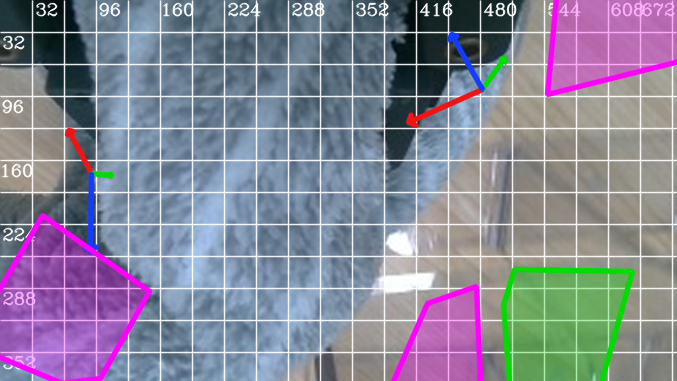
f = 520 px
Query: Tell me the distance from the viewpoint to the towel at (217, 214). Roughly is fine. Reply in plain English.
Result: The image puts the towel at (217, 214) at a depth of 69 mm.
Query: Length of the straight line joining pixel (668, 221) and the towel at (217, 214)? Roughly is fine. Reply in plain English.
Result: Straight-line distance, pixel (668, 221) to the towel at (217, 214): 216 mm.
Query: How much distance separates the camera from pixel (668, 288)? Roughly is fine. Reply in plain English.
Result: From the viewpoint of this photo, pixel (668, 288) is 238 mm away.
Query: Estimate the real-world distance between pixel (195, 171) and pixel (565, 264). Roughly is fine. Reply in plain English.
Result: Measured in 3D, the distance from pixel (195, 171) to pixel (565, 264) is 197 mm.
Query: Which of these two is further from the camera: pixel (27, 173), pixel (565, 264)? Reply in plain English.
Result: Of the two, pixel (27, 173) and pixel (565, 264), the farther is pixel (565, 264).
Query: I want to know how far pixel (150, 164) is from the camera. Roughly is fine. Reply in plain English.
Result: The distance between the lens and pixel (150, 164) is 67 mm.
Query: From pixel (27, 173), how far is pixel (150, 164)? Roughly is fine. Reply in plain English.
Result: The 3D distance between pixel (27, 173) and pixel (150, 164) comes to 139 mm.
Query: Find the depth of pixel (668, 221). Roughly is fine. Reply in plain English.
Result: The z-distance from the camera to pixel (668, 221) is 222 mm.
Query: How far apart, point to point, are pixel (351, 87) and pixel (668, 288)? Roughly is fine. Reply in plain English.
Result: The direct distance between pixel (351, 87) and pixel (668, 288) works out to 229 mm.
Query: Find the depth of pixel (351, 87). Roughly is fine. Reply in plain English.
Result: Along the camera's viewing axis, pixel (351, 87) is 69 mm out.
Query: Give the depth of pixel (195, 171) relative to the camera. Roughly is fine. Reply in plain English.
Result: From where the picture was taken, pixel (195, 171) is about 67 mm away.
